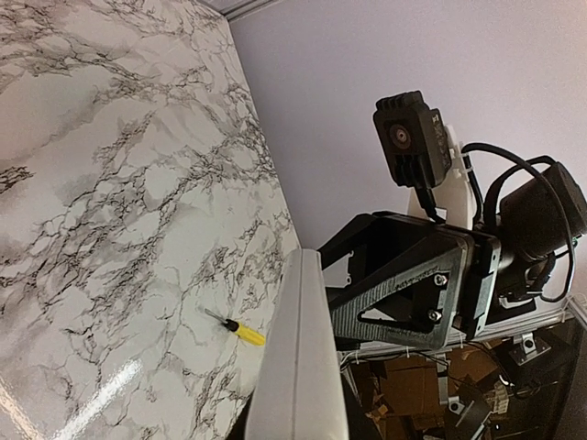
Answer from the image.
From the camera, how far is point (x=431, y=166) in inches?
Close to 6 in.
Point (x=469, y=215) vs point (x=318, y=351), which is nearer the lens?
Point (x=318, y=351) is closest.
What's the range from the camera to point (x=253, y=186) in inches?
It's 23 in away.
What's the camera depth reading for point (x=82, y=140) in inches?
The camera is 10 in from point (x=82, y=140).
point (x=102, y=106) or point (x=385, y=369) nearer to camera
The nearer one is point (x=102, y=106).
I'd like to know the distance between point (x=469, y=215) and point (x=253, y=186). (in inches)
Roughly 18 in.
